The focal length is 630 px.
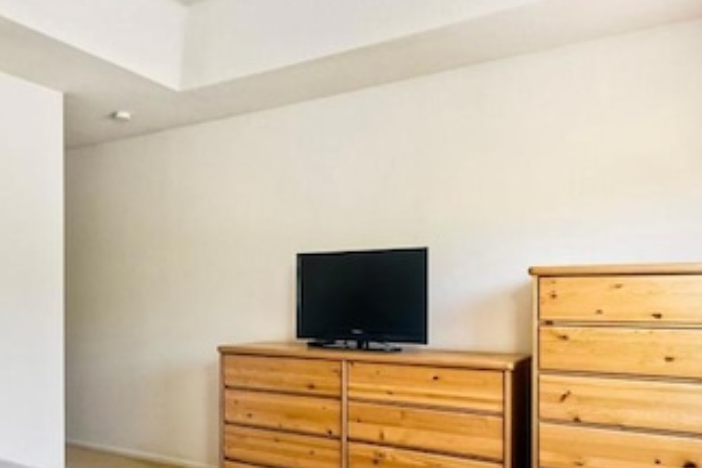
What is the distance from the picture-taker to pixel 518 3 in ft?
9.67

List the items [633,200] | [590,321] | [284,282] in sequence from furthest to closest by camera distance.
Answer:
[284,282]
[633,200]
[590,321]

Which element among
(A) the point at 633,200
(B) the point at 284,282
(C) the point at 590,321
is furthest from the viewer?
(B) the point at 284,282

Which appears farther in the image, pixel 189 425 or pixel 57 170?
pixel 189 425

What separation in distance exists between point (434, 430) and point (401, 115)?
1.79m

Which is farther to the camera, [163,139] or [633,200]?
[163,139]

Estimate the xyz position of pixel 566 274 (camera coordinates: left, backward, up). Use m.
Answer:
(-0.87, -2.83, -0.18)

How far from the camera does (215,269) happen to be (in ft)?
14.1

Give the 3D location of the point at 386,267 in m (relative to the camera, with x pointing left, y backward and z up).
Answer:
(-0.17, -3.45, -0.19)

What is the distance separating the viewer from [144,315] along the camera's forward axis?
14.9 feet

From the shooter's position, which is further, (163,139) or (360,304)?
(163,139)

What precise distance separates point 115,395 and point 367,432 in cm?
244

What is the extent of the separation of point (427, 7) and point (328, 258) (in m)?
1.36

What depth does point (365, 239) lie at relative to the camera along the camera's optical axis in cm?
384

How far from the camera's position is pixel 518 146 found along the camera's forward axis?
3518 millimetres

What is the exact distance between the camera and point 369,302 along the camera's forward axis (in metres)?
3.47

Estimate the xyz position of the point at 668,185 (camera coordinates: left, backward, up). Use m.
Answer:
(-1.41, -3.23, 0.20)

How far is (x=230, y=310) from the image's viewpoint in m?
4.22

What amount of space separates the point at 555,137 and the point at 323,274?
1365 mm

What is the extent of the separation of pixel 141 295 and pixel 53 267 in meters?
1.07

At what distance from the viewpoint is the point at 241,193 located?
13.9 ft

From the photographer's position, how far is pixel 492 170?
356cm

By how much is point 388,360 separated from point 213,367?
164cm
